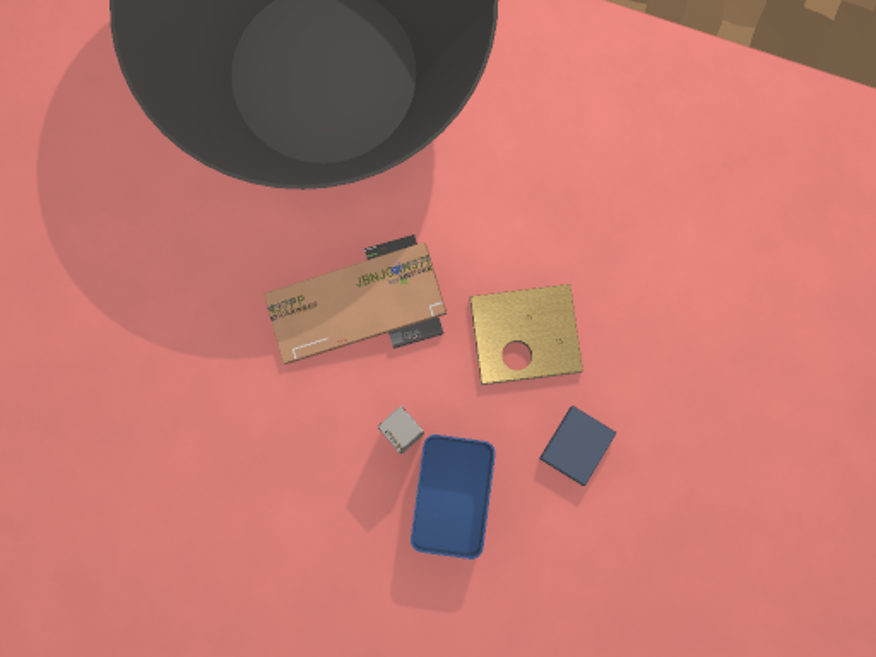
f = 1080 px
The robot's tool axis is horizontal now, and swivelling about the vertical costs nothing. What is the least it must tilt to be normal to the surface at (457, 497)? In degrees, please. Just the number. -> 90
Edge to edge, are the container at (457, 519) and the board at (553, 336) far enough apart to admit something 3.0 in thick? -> no
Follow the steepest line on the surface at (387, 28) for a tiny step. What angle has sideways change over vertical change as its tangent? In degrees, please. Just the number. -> 90
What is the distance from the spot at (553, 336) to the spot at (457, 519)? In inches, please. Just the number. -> 6.1
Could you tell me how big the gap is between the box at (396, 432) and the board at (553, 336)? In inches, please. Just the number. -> 2.2
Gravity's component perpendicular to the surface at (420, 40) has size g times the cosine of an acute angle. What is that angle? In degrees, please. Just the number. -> 65
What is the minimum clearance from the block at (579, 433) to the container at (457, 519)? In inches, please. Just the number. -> 1.4
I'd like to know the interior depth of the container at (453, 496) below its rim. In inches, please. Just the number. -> 1.7
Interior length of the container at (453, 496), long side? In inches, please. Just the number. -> 3.2
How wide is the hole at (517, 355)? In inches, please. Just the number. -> 0.9
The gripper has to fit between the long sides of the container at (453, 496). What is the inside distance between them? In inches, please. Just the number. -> 1.9
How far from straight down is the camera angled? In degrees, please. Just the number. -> 8
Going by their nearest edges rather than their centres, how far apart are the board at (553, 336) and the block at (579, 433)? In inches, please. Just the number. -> 1.0
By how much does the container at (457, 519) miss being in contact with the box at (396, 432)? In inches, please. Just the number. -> 0.2
